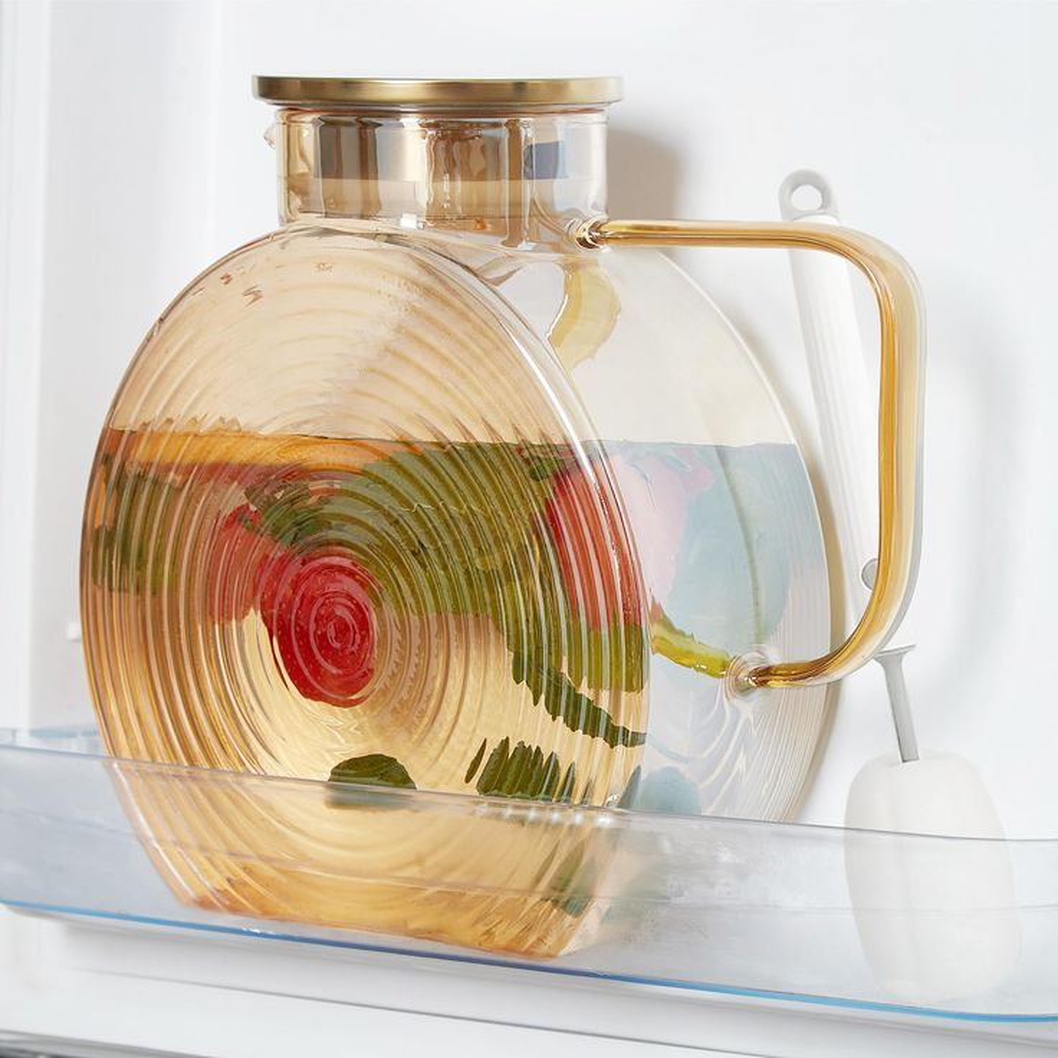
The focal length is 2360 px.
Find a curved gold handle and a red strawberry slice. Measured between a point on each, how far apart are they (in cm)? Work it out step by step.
Curved gold handle: pixel (891, 416), depth ≈ 59.7 cm
Red strawberry slice: pixel (592, 549), depth ≈ 57.4 cm
Difference in the image plane ≈ 8.3 cm
Depth difference = 59.7 − 57.4 = 2.3 cm
Distance = √(difference in the image plane² + depth difference²) = √(8.3² + 2.3²) = 8.6 cm
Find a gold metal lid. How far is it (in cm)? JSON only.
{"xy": [437, 91], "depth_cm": 62.7}
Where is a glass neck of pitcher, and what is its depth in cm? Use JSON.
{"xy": [443, 170], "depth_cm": 63.7}
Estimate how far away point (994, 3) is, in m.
0.663
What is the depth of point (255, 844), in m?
0.609
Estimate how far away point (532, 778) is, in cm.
58.7
